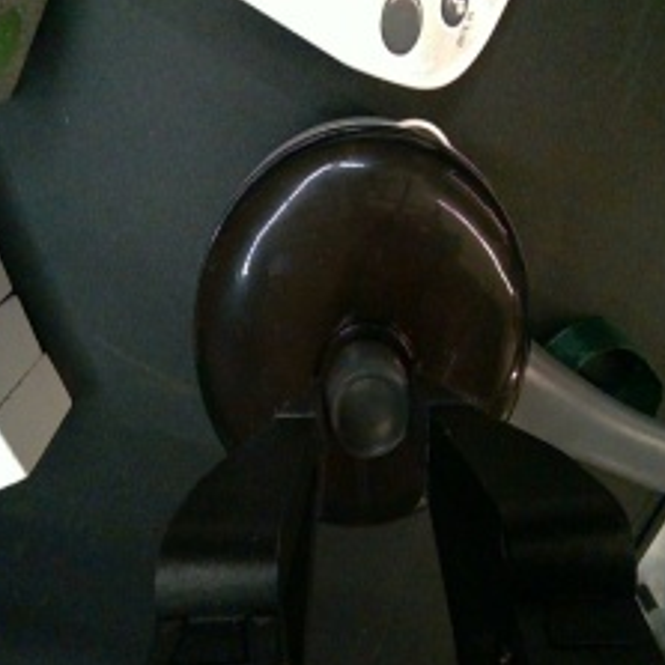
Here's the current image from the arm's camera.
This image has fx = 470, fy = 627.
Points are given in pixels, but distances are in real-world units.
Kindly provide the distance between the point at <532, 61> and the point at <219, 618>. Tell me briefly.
roughly 0.164 m

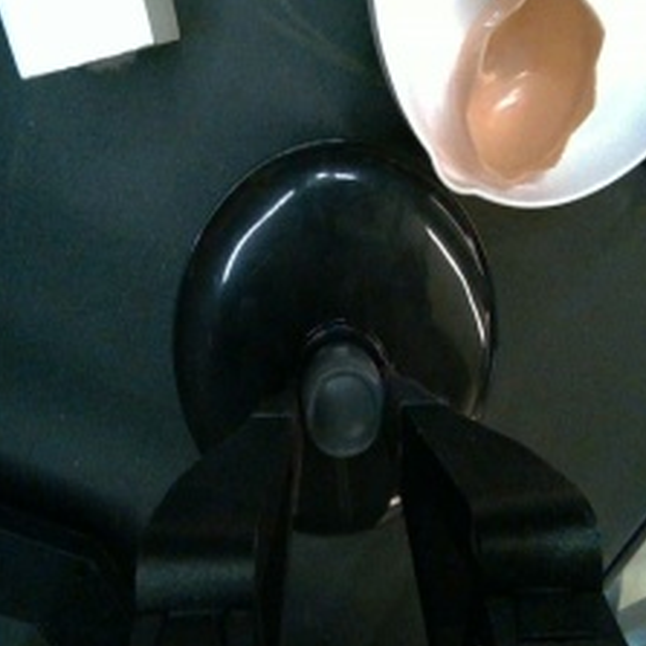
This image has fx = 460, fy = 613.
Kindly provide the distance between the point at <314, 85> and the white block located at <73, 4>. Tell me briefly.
roughly 0.080 m

